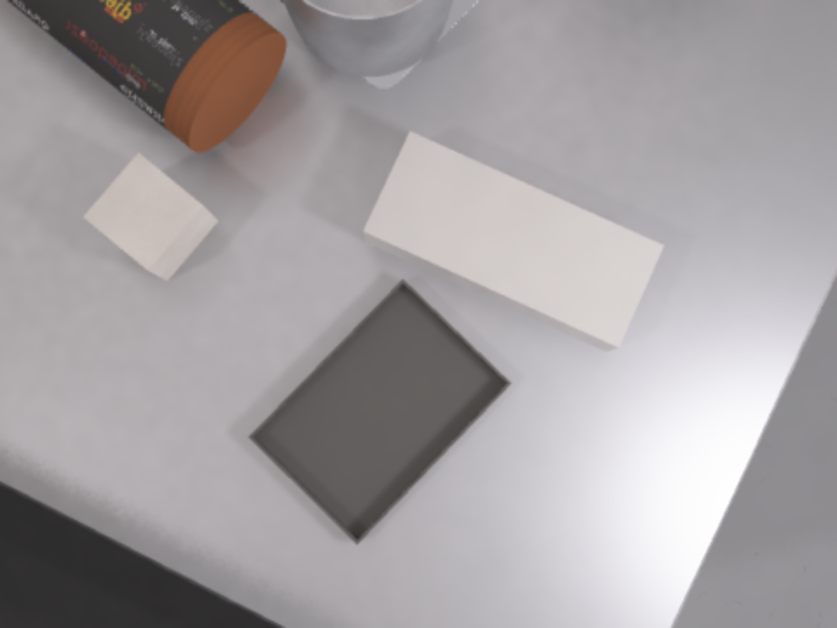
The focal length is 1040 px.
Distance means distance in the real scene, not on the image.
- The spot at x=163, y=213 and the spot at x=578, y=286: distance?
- 193 mm
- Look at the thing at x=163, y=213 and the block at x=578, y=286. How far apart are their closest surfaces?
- 74 mm
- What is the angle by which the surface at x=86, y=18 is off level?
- 36 deg
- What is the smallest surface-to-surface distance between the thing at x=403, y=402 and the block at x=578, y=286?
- 10 mm
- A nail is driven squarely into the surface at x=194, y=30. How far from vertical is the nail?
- 8 deg
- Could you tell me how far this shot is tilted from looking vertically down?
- 5 deg
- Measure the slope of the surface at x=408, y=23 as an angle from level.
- 90 deg
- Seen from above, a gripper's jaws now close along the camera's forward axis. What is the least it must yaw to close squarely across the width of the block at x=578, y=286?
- 25 deg
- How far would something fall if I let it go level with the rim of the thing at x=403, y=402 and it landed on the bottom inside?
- 10 mm
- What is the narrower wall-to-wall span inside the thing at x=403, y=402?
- 69 mm
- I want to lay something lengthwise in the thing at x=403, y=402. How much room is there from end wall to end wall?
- 102 mm
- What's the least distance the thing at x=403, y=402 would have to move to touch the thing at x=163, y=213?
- 83 mm
